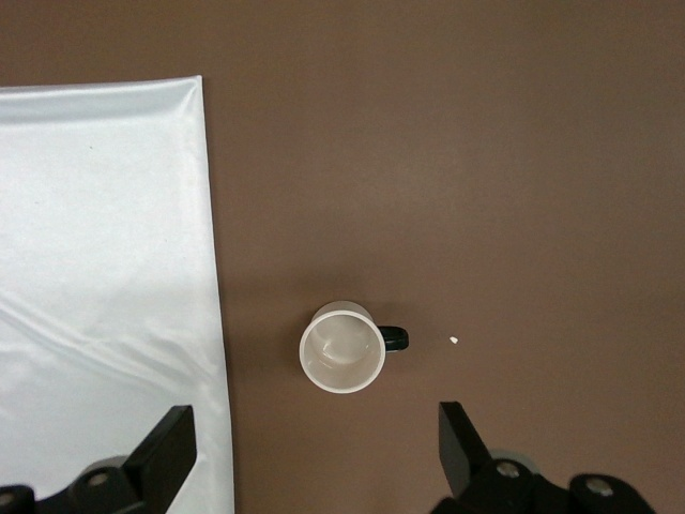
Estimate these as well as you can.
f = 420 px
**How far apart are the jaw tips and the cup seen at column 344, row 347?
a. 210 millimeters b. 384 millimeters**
b

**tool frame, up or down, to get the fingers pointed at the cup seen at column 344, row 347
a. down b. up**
a

